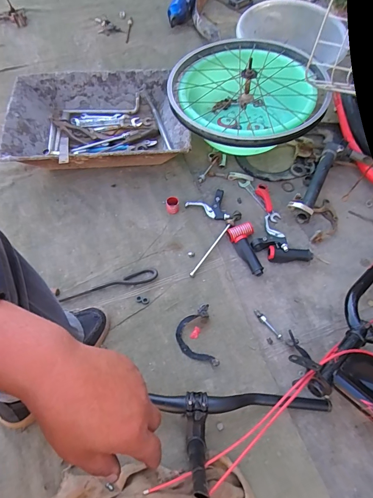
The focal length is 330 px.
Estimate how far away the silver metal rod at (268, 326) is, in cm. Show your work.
Endpoints: (254, 310), (280, 339)
Actual size ≈ 8.7 cm
Size in pixels = √((280 - 254)² + (339 - 310)²) = 39 px
Depth = focal length · actual size / size in pixels = 330 · 8.7 / 39 = 73.6 cm
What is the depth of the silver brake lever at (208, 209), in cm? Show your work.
Endpoints: (185, 203), (230, 218)
Actual size ≈ 12.3 cm
Size in pixels = √((230 - 185)² + (218 - 203)²) = 47 px
Depth = focal length · actual size / size in pixels = 330 · 12.3 / 47 = 86.4 cm
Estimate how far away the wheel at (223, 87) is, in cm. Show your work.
Endpoints: (166, 88), (332, 97)
Actual size ≈ 41.1 cm
Size in pixels = √((332 - 166)² + (97 - 88)²) = 166 px
Depth = focal length · actual size / size in pixels = 330 · 41.1 / 166 = 81.7 cm
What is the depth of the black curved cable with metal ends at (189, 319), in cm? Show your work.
Endpoints: (203, 304), (214, 366)
Actual size ≈ 13.6 cm
Size in pixels = √((214 - 203)² + (366 - 304)²) = 63 px
Depth = focal length · actual size / size in pixels = 330 · 13.6 / 63 = 71.2 cm
